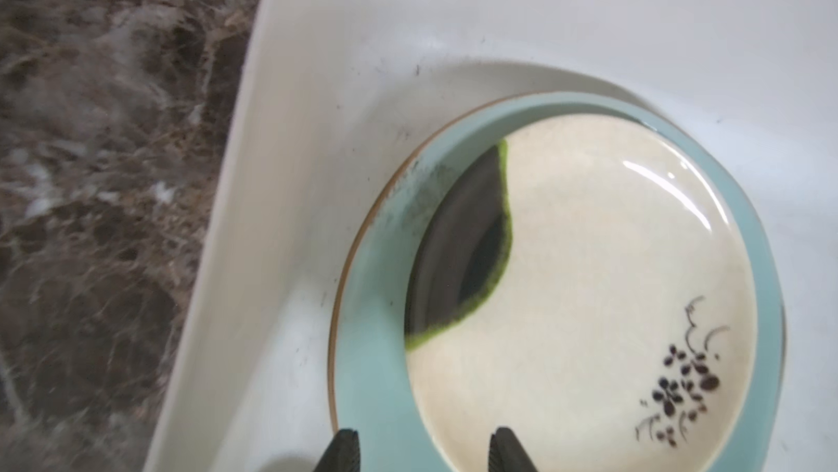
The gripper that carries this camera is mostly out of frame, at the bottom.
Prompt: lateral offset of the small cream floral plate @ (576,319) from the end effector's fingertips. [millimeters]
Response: Right 67 millimeters.

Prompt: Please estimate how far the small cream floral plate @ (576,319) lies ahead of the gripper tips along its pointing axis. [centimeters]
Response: 6.1 centimeters.

